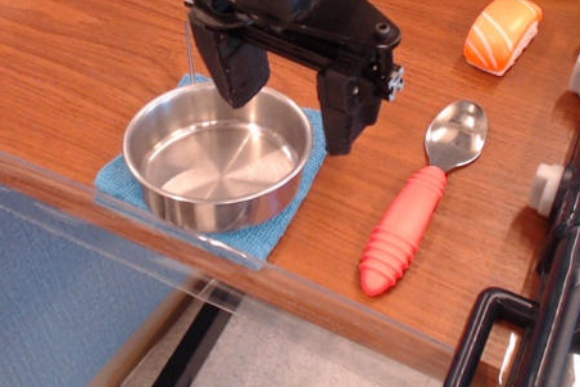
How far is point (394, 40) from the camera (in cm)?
26.8
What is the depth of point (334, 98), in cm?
28.8
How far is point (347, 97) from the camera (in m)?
0.283
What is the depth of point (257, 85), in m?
0.352
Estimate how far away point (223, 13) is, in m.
0.319
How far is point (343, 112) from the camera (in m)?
0.290
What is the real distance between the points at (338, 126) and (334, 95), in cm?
1.7
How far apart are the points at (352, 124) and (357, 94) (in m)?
0.014
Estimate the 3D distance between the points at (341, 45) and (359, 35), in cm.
2.5
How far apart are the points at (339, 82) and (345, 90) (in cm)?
0.4
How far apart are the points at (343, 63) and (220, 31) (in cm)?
6.0
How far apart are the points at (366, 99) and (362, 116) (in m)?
0.025
